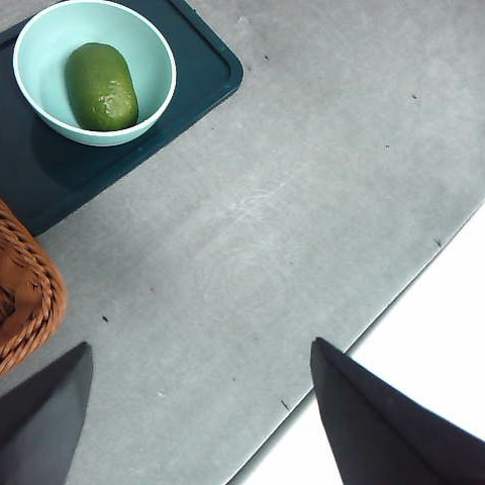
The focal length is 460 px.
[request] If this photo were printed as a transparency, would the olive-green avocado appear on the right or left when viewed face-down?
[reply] Right.
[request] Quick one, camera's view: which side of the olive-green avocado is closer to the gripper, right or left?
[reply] Right.
